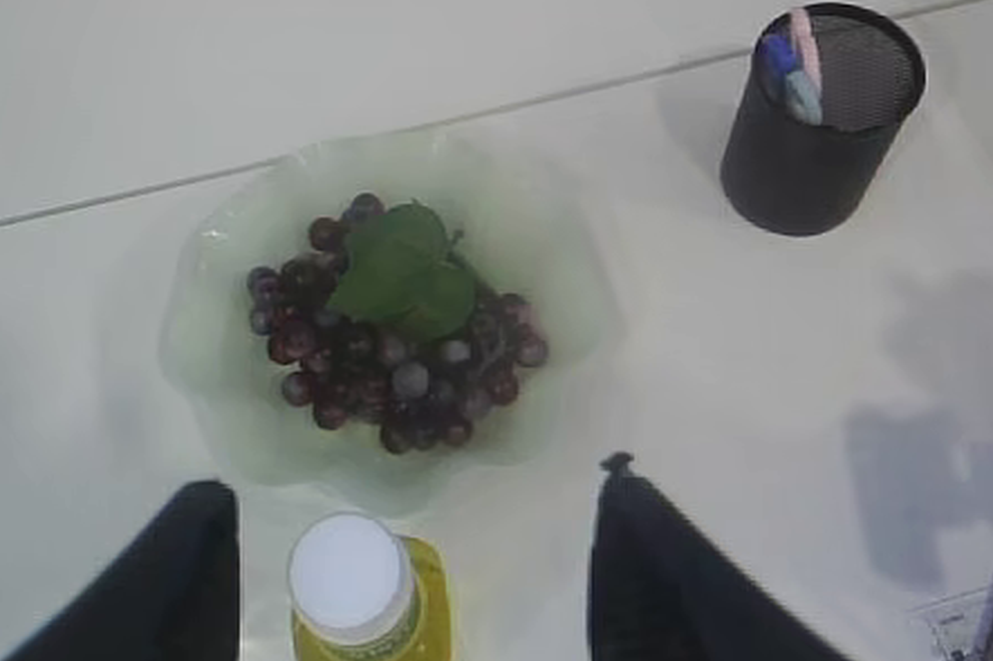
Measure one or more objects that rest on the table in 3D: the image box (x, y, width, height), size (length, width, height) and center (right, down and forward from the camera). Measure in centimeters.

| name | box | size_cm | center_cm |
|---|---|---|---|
| green object | [327, 204, 148, 137] | [6.6, 6.5, 7.9] | [-4.3, -2.1, 58.3] |
| clear bowl | [161, 130, 460, 367] | [24.6, 19.3, 4.7] | [-6.2, -1.0, 59.6] |

